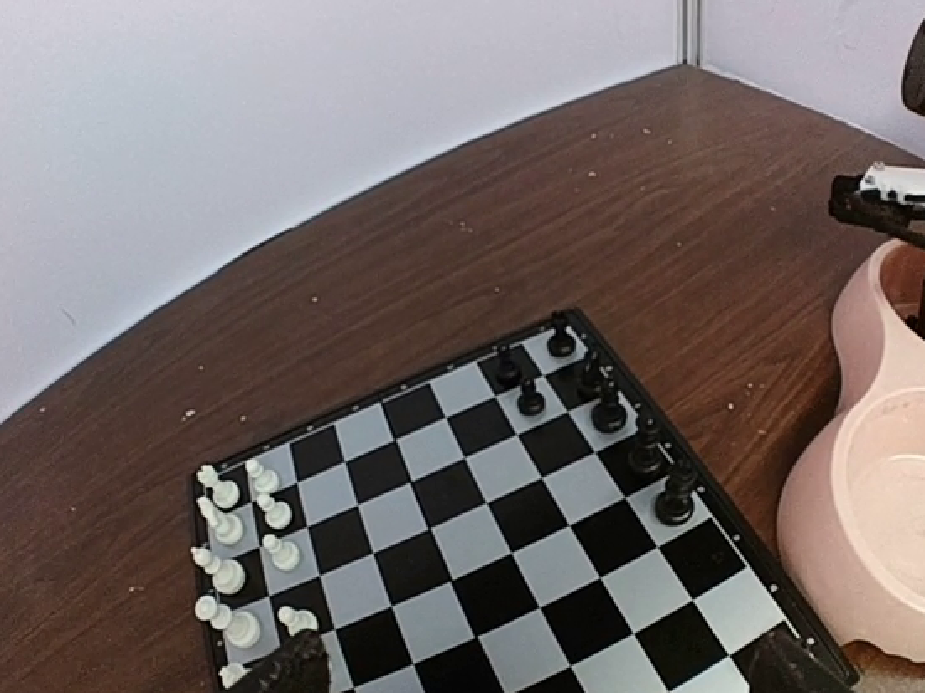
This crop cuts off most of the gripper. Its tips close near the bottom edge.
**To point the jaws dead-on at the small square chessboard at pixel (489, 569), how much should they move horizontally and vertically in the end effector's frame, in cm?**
left 2.5, down 10.6

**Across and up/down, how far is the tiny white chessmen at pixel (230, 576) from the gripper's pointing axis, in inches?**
left 6.5, down 4.6

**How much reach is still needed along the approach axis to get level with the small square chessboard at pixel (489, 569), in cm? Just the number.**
13.7

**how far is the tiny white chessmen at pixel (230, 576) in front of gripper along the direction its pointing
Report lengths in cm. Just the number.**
12.7

